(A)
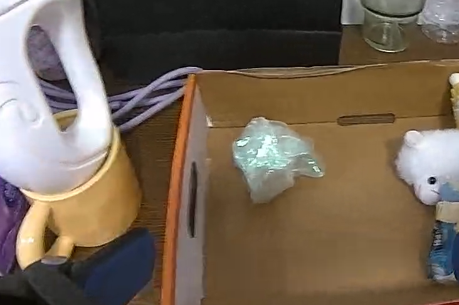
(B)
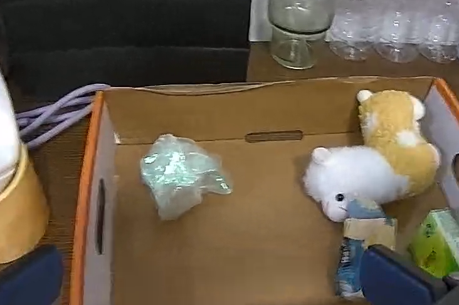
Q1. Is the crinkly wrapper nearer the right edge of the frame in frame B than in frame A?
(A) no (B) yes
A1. A

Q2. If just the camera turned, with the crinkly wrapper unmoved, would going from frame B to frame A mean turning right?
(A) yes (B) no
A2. B

